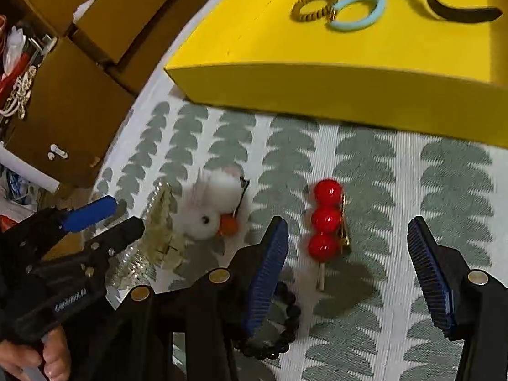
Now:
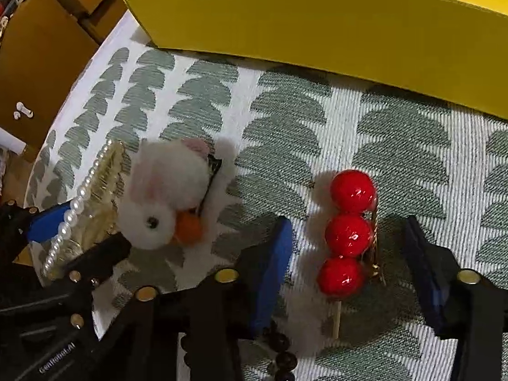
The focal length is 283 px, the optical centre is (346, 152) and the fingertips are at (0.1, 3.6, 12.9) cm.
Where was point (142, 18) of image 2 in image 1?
[180, 83]
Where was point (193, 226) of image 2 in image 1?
[231, 224]
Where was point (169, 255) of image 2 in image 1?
[213, 247]
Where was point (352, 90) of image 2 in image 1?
[332, 125]
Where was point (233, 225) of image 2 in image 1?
[258, 222]
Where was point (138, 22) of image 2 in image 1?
[175, 83]
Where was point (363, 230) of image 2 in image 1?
[335, 216]
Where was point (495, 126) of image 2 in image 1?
[428, 139]
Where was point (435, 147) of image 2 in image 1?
[386, 158]
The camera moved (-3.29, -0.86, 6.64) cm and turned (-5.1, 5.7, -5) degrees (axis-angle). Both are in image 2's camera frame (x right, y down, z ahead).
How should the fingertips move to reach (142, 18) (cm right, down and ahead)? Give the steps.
Same point in image 1: (180, 83)
Lens distortion: too large to triangulate
Estimated depth ≈ 14.4 cm
Right of the camera ≈ -14.4 cm
Down from the camera ≈ -9.4 cm
Offset = (right, down, depth) − fingertips = (-14.4, -9.4, 14.4) − (0.1, 3.6, 12.9) = (-14.5, -13.0, 1.5) cm
Is that point where the fingertips would close? no
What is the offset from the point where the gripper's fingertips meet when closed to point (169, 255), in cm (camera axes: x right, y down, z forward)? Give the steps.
Same point in image 1: (213, 247)
Lens distortion: too large to triangulate
Estimated depth ≈ 12.6 cm
Right of the camera ≈ -9.7 cm
Down from the camera ≈ 5.7 cm
Offset = (right, down, depth) − fingertips = (-9.7, 5.7, 12.6) − (0.1, 3.6, 12.9) = (-9.8, 2.1, -0.3) cm
Is that point where the fingertips would close? no
